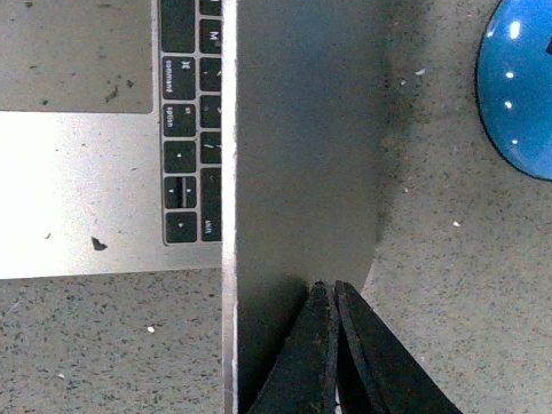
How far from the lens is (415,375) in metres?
0.071

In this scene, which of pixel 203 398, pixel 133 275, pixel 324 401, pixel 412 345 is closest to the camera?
pixel 324 401

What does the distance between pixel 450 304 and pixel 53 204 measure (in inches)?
9.89

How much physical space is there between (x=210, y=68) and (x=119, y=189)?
7.9 cm

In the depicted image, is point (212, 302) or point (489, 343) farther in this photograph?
point (489, 343)

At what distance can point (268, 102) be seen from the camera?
0.262 ft

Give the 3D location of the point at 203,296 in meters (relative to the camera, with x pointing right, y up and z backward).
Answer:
(-0.042, -0.052, -0.267)

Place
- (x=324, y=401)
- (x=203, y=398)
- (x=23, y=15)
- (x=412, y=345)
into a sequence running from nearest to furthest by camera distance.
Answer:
(x=324, y=401), (x=23, y=15), (x=203, y=398), (x=412, y=345)

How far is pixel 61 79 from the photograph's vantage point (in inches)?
8.82

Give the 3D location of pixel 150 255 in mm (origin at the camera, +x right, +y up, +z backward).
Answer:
(-68, -26, -249)

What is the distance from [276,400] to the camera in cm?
6.6

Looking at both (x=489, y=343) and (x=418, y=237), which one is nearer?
(x=418, y=237)

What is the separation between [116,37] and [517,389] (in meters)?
0.353

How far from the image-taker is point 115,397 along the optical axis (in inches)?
10.43

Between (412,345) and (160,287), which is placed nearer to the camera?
(160,287)

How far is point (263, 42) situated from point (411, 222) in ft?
0.758

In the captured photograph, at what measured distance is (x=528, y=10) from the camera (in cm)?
26.2

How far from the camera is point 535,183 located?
30.4cm

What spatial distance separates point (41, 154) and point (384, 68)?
190mm

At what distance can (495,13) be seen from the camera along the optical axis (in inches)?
10.69

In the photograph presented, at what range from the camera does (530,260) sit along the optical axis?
314mm

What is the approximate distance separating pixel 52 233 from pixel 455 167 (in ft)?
0.783

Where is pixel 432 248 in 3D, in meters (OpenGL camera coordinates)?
(0.101, -0.027, -0.294)
